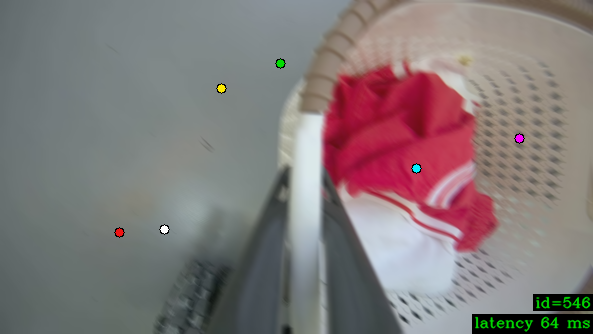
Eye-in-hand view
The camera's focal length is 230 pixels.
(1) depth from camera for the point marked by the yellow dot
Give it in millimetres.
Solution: 346
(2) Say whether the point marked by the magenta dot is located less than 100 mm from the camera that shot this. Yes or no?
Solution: No
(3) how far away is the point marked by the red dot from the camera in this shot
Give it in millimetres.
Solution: 395
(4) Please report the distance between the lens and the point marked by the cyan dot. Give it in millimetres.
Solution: 165
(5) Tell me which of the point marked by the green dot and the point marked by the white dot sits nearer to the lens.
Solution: point marked by the green dot
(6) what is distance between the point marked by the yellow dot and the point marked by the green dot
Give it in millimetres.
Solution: 98
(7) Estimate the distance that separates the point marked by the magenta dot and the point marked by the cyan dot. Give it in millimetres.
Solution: 148
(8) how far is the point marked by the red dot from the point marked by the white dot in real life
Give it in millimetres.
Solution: 82
